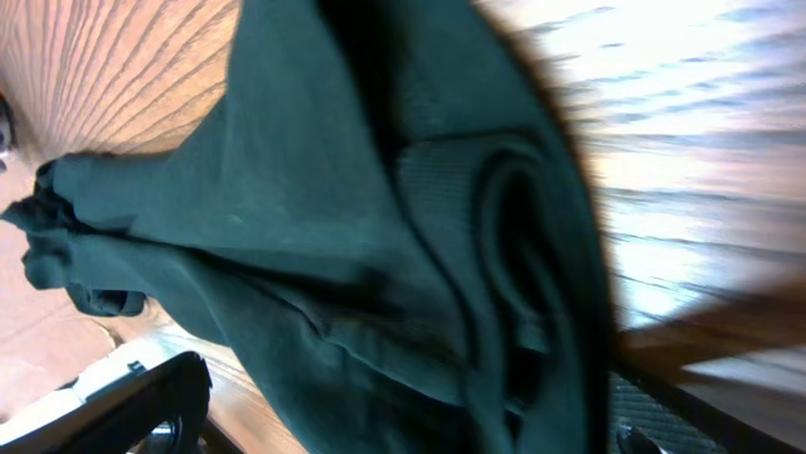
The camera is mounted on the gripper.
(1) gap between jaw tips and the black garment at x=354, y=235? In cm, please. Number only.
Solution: 4.2
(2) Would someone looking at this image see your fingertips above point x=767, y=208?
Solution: no
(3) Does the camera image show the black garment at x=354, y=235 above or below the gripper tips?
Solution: above
